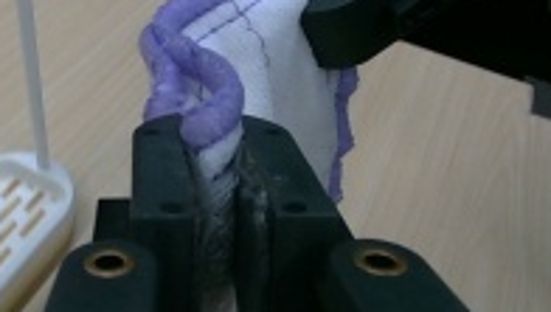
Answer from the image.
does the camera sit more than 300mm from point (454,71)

Yes.

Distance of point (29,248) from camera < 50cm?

Yes.

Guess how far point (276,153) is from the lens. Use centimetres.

Approx. 9cm.

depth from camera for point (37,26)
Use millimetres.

Approx. 480mm.

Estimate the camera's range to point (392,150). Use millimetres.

Approx. 456mm.

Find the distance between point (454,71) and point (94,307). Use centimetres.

Approx. 51cm.

